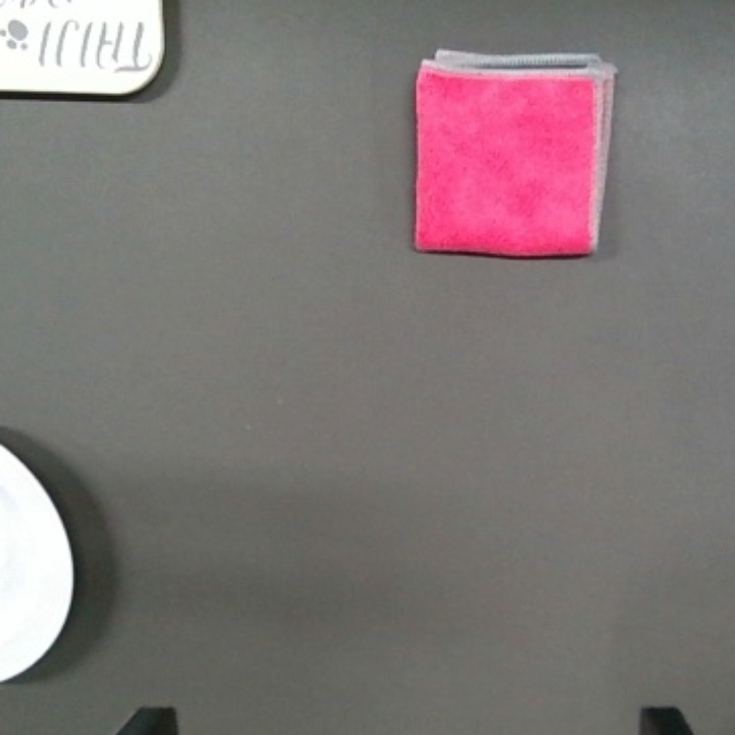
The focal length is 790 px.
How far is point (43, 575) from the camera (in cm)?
59.0
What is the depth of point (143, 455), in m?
0.588
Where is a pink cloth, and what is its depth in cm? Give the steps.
Position in the image: (514, 128)
Edges: (510, 254), (516, 57)
Apparent size = √((516 − 510)² + (254 − 57)²) = 197 px
Physical size ≈ 12.2 cm
Distance from the camera = focal length × physical size ÷ apparent size = 790 × 12.2 ÷ 197 = 48.9 cm
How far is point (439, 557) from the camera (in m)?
0.581
